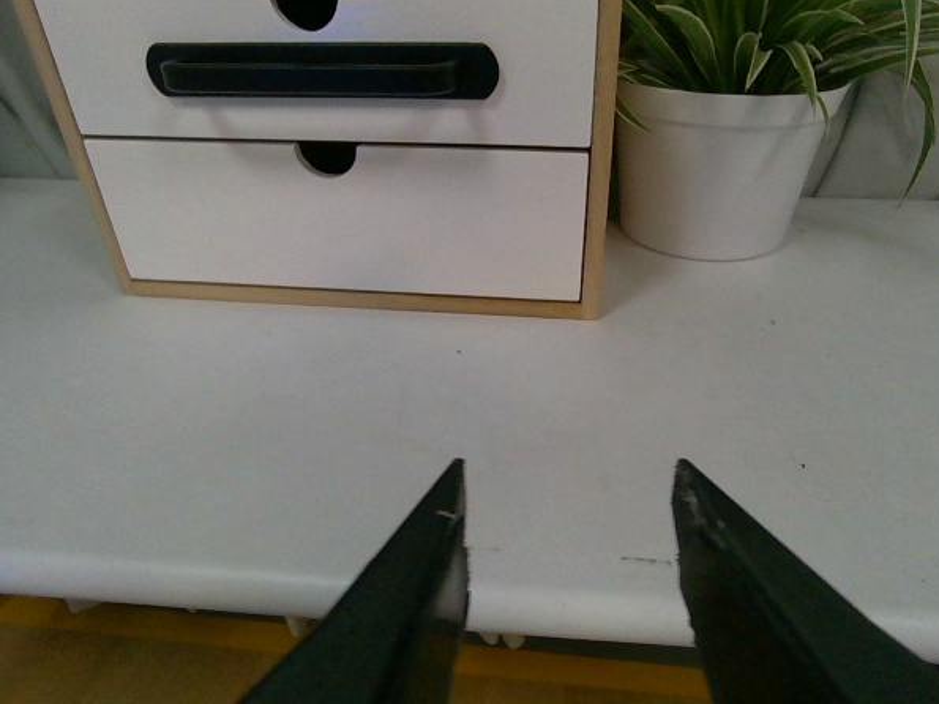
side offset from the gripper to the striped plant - Right by 14.2 centimetres
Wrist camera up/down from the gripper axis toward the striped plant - Up
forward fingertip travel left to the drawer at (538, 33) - 29.3 centimetres
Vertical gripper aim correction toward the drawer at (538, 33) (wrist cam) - Up
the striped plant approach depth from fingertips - 41.8 centimetres
